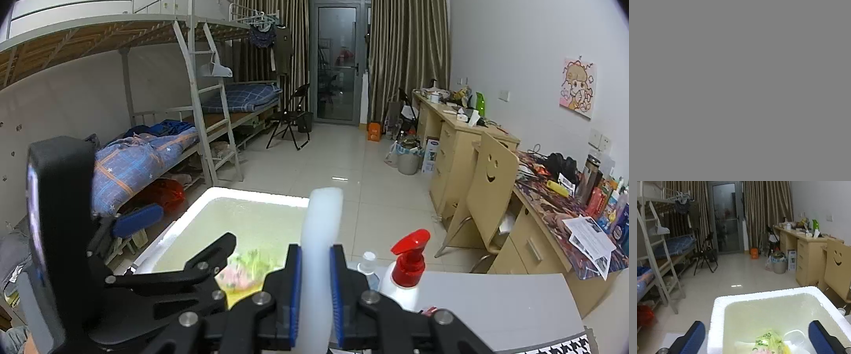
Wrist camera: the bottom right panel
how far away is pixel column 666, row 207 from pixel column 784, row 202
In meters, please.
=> From pixel column 784, row 202 to pixel column 666, row 207 it is 2.76 m.
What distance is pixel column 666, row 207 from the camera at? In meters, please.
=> In camera coordinates, pixel column 666, row 207 has a depth of 2.46 m.
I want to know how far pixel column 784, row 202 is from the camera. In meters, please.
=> Pixel column 784, row 202 has a depth from the camera of 3.24 m.
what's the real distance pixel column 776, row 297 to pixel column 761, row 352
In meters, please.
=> The 3D distance between pixel column 776, row 297 and pixel column 761, row 352 comes to 0.09 m.
